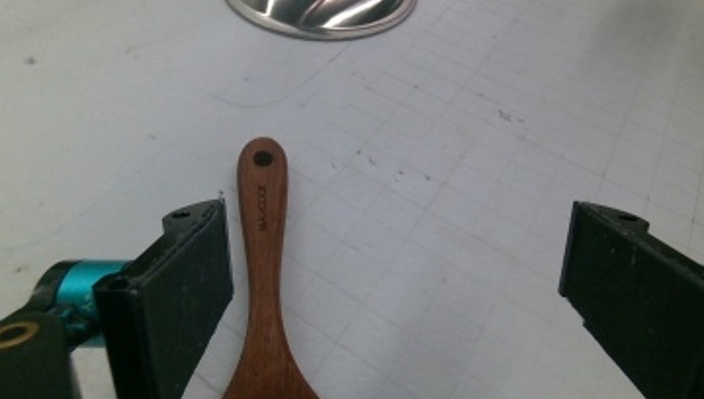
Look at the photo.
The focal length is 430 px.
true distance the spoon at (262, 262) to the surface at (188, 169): 74 mm.
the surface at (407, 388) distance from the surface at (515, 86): 202 mm.
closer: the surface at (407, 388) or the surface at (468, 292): The surface at (407, 388).
